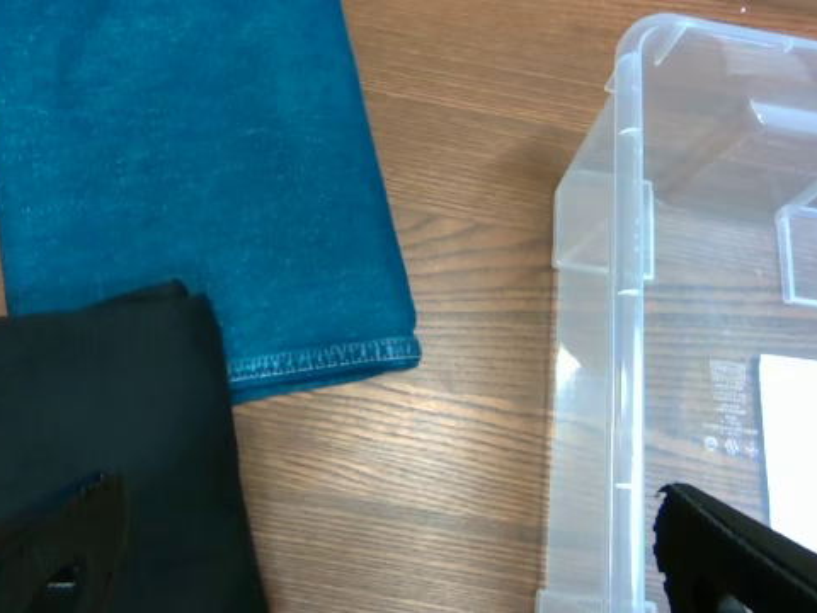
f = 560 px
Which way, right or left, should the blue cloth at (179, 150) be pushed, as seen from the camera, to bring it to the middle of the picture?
Right
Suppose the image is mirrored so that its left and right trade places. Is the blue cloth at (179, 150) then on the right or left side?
Right
